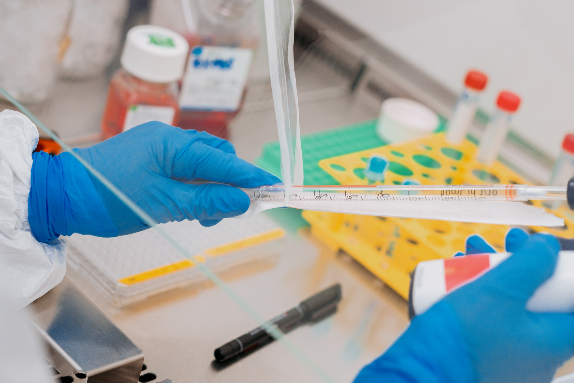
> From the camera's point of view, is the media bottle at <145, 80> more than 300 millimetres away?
Yes.
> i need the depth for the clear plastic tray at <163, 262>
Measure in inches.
23 inches.
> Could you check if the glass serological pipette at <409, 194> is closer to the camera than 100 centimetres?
Yes.
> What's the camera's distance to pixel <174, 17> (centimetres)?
69 centimetres.
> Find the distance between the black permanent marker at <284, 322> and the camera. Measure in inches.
22 inches.
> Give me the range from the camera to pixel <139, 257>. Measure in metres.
0.58 metres.
